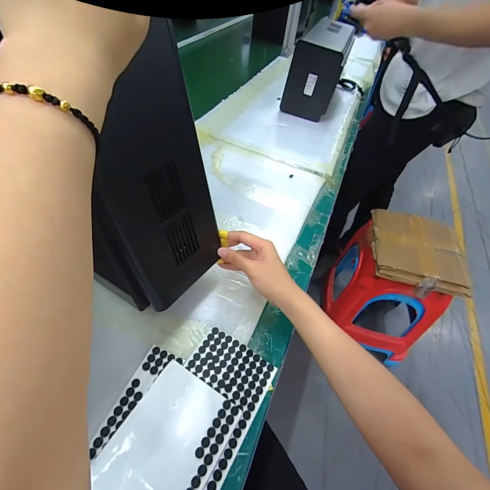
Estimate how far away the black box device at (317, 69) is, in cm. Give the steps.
Edge pixels: (333, 19), (297, 116)
Actual span ≈ 33.5 cm
Span in pixels = sqrt((333 - 297)^2 + (116 - 19)^2) = 103 px
Focal length ≈ 280 px
Distance from the camera = focal length * actual span / span in pixels = 280 * 33.5 / 103 = 91.1 cm
